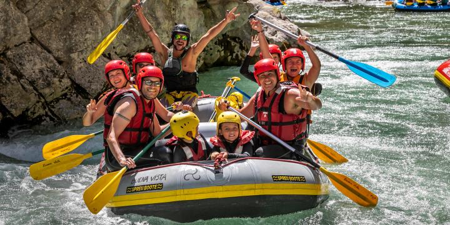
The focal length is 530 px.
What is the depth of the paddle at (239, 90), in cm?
776.0
